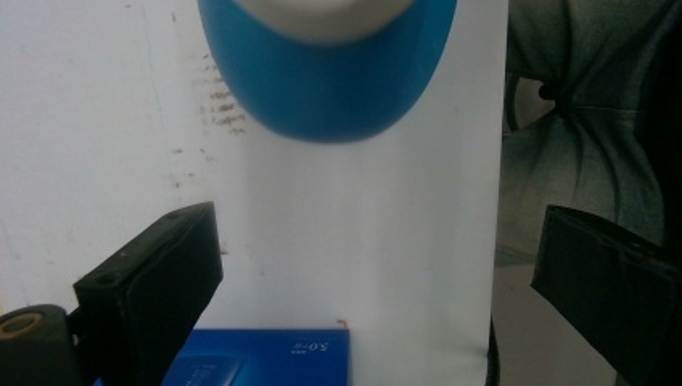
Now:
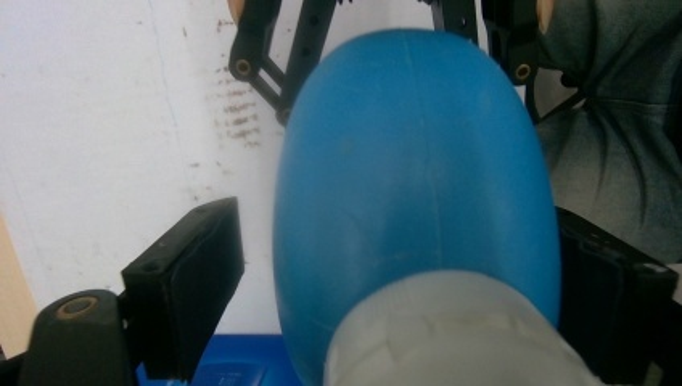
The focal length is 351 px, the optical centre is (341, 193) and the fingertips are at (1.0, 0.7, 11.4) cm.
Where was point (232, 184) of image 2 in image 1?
[216, 171]
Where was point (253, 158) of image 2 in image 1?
[238, 145]
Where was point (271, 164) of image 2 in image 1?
[255, 152]
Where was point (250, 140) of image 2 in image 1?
[235, 127]
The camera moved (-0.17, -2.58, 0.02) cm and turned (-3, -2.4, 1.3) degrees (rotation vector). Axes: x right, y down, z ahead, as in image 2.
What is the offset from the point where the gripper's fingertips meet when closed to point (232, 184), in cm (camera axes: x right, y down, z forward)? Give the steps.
In image 1: (216, 171)
Lens distortion: small
With the camera's turn undone = (216, 171) rotated by (3, 2.4, -1.3) degrees = (231, 156)
Parallax in y = 156 - 184 = -28 px
Pixels from centre = 156 - 193 = -37 px
Depth = (focal length · move down - pixels from centre · move ahead) / parallax = (351 · (-2.58) - (-37) · 0.02) / (-28) = (-905.58 - (-0.74)) / (-28) = -904.84 / (-28) = 32.3 cm
Right of the camera = (x - centre x) · depth / focal length = (232 - 341) · 32.3 / 351 = -10.0 cm
Down from the camera = (y - centre y) · depth / focal length = (184 - 193) · 32.3 / 351 = -0.8 cm
From the fingertips = (right, down, depth) - fingertips = (-10.0, -0.8, 32.3) - (1.0, 0.7, 11.4) = (-11.0, -1.5, 20.9) cm
Between the fingers? no
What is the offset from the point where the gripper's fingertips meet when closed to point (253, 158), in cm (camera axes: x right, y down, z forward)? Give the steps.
In image 1: (238, 145)
Lens distortion: small
With the camera's turn undone = (238, 145) rotated by (3, 2.4, -1.3) degrees = (252, 129)
Parallax in y = 129 - 158 = -29 px
Pixels from centre = 129 - 193 = -64 px
Depth = (focal length · move down - pixels from centre · move ahead) / parallax = (351 · (-2.58) - (-64) · 0.02) / (-29) = (-905.58 - (-1.28)) / (-29) = -904.3 / (-29) = 31.2 cm
Right of the camera = (x - centre x) · depth / focal length = (253 - 341) · 31.2 / 351 = -7.8 cm
Down from the camera = (y - centre y) · depth / focal length = (158 - 193) · 31.2 / 351 = -3.1 cm
From the fingertips = (right, down, depth) - fingertips = (-7.8, -3.1, 31.2) - (1.0, 0.7, 11.4) = (-8.8, -3.8, 19.8) cm
Between the fingers? no
